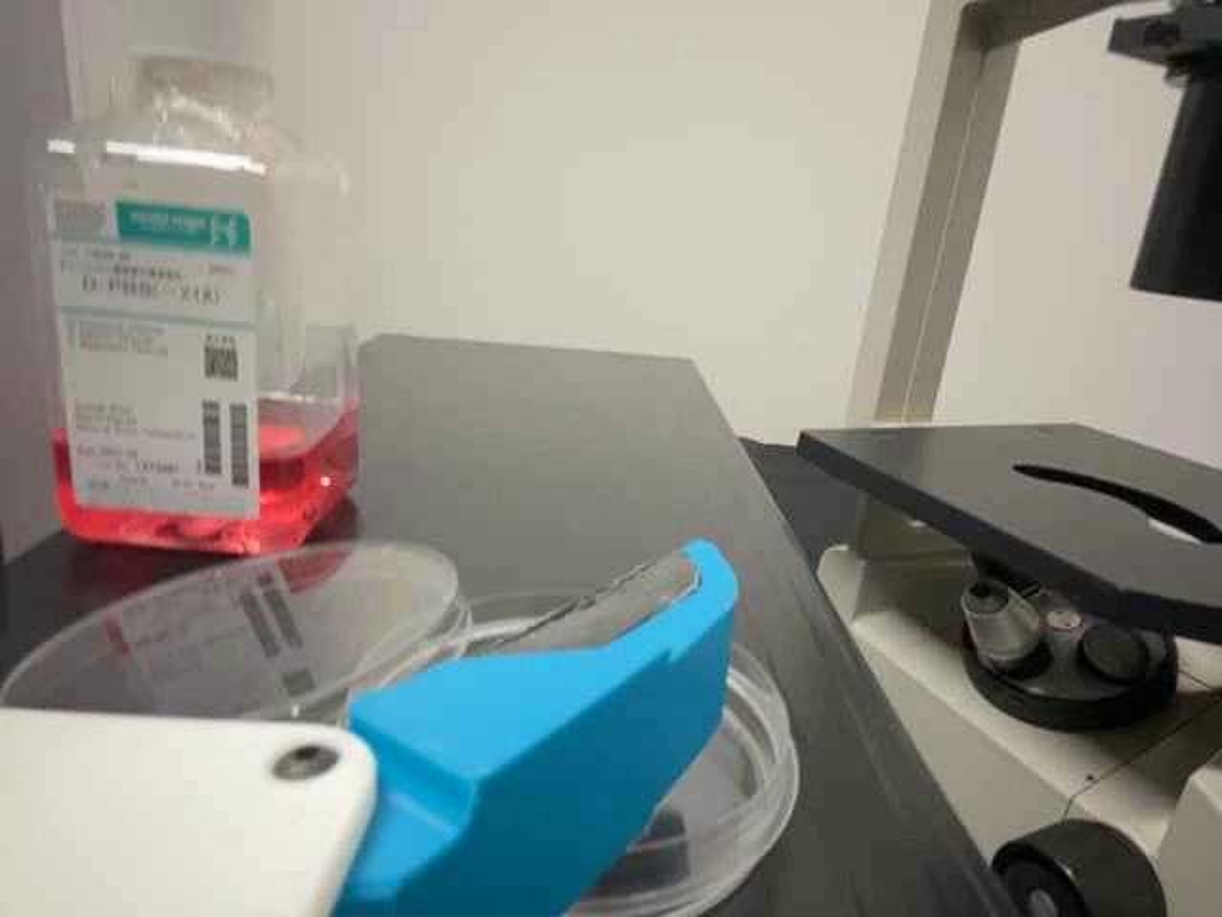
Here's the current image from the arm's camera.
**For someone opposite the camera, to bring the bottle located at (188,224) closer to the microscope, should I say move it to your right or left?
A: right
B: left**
B

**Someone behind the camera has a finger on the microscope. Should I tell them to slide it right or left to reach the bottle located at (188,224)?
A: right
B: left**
B

